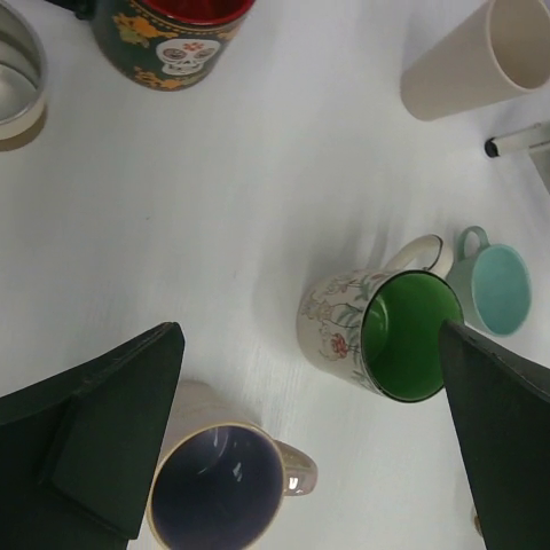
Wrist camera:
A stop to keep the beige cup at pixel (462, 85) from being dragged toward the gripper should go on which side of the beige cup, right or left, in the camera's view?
left
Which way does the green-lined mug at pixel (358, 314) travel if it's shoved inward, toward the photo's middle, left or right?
left
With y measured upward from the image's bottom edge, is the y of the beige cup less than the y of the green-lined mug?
no
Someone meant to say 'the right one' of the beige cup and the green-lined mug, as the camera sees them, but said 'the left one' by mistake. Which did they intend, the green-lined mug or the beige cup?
the beige cup
